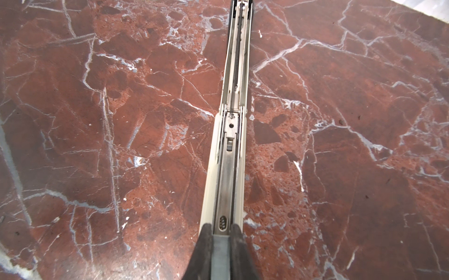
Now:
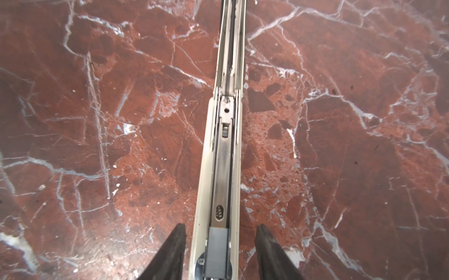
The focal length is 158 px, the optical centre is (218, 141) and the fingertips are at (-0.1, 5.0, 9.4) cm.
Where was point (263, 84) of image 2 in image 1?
[268, 116]
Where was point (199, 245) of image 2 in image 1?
out of view
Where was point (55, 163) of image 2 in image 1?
[70, 195]
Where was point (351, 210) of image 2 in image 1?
[364, 249]
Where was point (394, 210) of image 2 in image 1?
[411, 250]
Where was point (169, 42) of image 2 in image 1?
[178, 77]
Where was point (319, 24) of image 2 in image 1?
[323, 55]
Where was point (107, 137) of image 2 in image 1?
[119, 170]
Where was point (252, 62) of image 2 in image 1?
[258, 93]
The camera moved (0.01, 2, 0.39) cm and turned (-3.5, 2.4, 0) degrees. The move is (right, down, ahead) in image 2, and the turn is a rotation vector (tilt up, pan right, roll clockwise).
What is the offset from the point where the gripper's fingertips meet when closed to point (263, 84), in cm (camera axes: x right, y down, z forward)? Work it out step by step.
Match in image 1: (268, 116)
Lens distortion: small, but non-square pixels can throw off triangulation
Depth: about 16.4 cm
Right of the camera: about 4.6 cm
Down from the camera: about -5.5 cm
Offset = (right, down, depth) - fingertips = (4.6, -5.5, 16.4) - (-0.1, 5.0, 9.4) = (4.7, -10.5, 7.0) cm
Would closing now pinch that exact spot? no
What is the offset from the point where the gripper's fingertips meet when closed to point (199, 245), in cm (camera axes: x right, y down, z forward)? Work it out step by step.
Match in image 1: out of view, so can't triangulate
Depth: about 10.3 cm
Right of the camera: about -1.3 cm
Down from the camera: about 6.4 cm
Offset = (right, down, depth) - fingertips = (-1.3, 6.4, 10.3) - (-0.1, 5.0, 9.4) = (-1.2, 1.4, 0.9) cm
Would closing now pinch that exact spot? maybe
